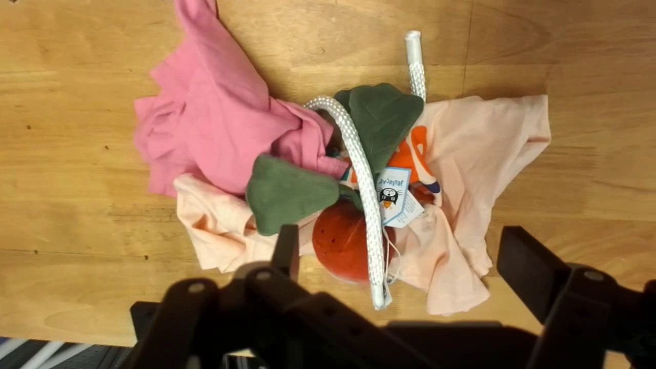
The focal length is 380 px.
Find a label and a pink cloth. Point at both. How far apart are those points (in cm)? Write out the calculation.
Label: at (396, 180), depth ≈ 33.7 cm
Pink cloth: at (220, 113), depth ≈ 31.5 cm
Gap across the image ≈ 16.1 cm
Depth gap = 33.7 - 31.5 = 2.2 cm
Total distance = √(gap across the image² + depth gap²) = √(16.1² + 2.2²) = 16.2 cm
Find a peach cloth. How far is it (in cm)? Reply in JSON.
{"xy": [471, 149], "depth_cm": 34.7}
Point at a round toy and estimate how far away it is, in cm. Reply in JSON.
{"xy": [338, 243], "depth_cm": 34.3}
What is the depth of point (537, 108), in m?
0.322
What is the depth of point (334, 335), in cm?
8.2
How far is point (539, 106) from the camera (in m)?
0.324
